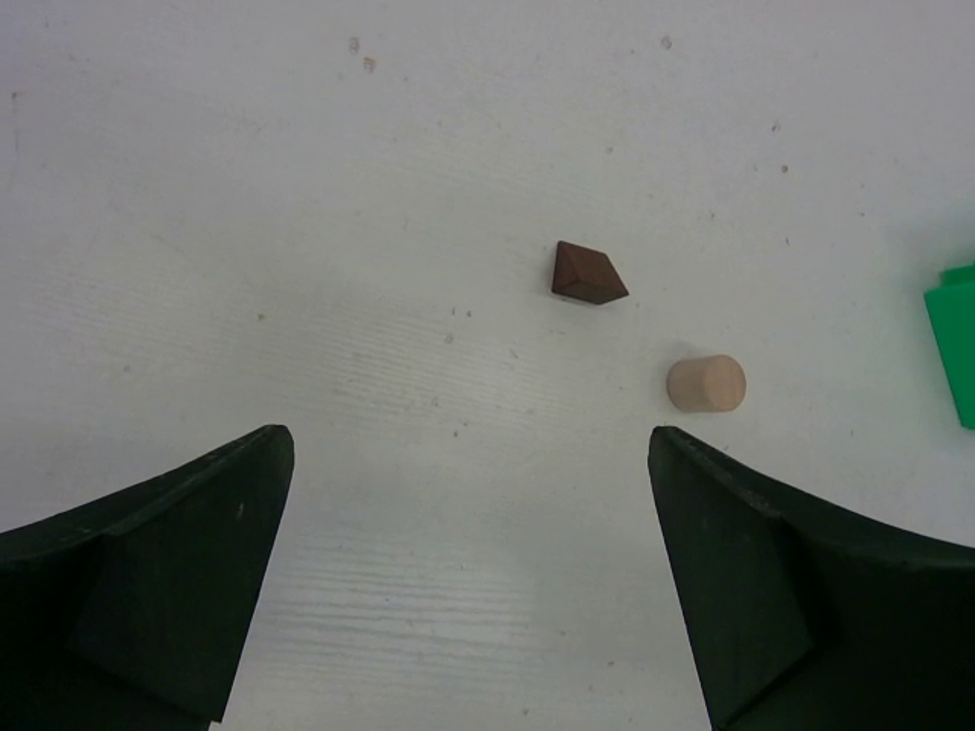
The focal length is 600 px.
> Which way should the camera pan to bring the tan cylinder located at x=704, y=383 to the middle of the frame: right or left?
Right.
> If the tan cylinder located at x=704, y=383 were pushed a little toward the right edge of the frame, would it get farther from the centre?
Yes.
